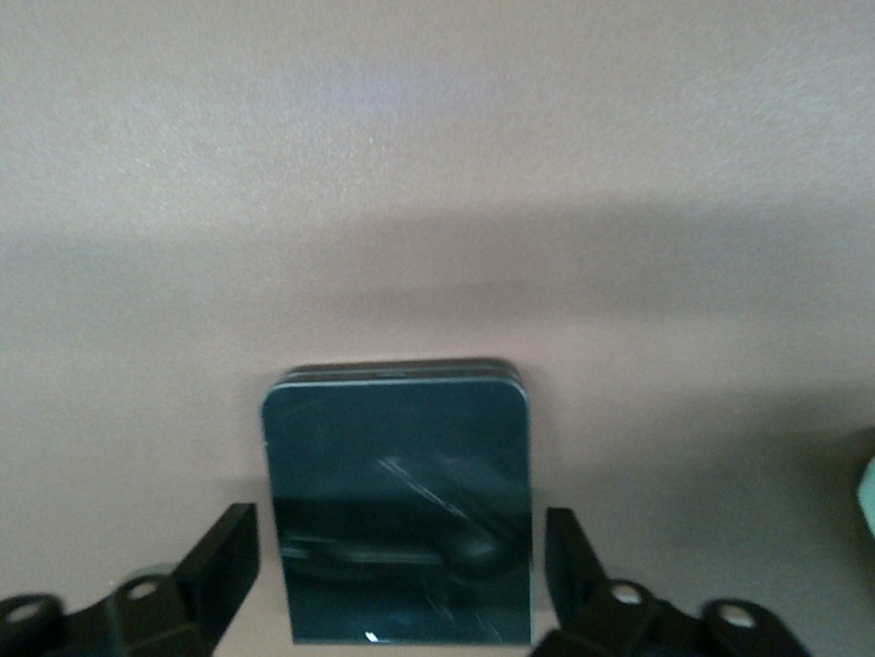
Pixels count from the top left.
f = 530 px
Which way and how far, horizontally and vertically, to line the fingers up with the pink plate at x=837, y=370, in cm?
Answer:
no pink plate in this image
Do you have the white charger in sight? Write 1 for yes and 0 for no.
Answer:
0
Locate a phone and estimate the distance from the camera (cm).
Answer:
x=399, y=500, 14.3 cm
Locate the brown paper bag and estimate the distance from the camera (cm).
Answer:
not found
